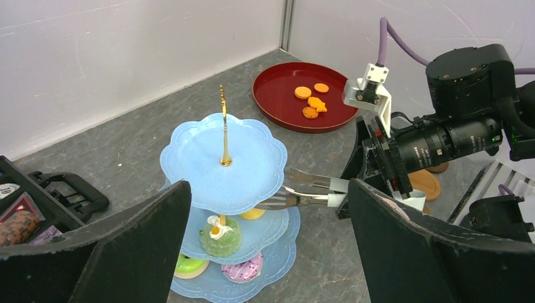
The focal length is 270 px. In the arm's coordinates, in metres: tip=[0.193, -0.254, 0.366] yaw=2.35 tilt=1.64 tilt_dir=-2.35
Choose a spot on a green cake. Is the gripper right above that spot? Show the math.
Green cake: at (221, 247)
Spot straight below the gripper: below the image
Error right in the image: about -0.049 m
Error up in the image: about 0.065 m
Image right, in the arm's axes = (cos(yaw), sin(yaw)) = (cos(2.35), sin(2.35)) = (-0.703, 0.711)
Image up, in the arm's axes = (-sin(yaw), cos(yaw)) = (-0.711, -0.703)
Move = error right * image right + error up * image up = -0.049 * (-0.703, 0.711) + 0.065 * (-0.711, -0.703) = (-0.012, -0.081) m
Target = tip + move = (0.193, -0.254) + (-0.012, -0.081) = (0.181, -0.335) m
Distance to move = sqrt((-0.012)^2 + (-0.081)^2) = 0.082 m
Lined up (within 0.02 m)? 0.082 >= 0.02, so no
